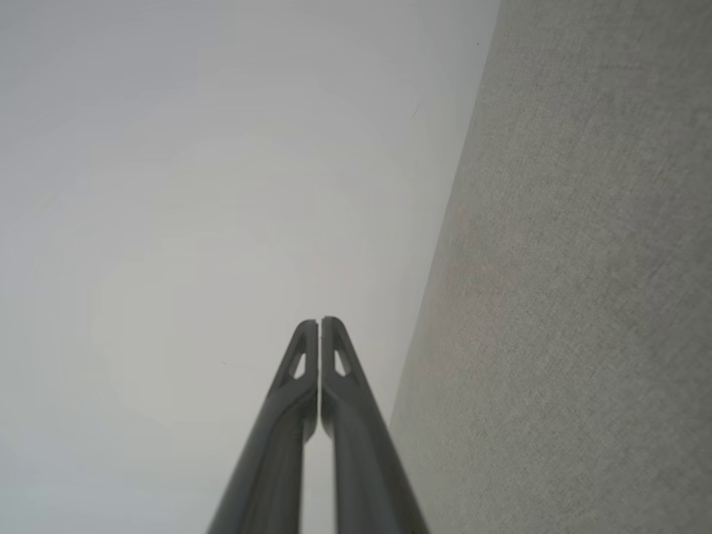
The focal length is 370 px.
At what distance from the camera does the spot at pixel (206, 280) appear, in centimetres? 61.8 cm.
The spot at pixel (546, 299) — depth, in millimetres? The spot at pixel (546, 299) sits about 223 mm away.
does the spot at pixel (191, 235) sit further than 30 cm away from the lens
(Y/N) Y
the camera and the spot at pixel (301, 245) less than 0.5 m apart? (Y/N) N
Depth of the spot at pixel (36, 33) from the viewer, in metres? Close to 0.415 m.
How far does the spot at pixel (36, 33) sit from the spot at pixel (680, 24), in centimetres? 63.4 cm
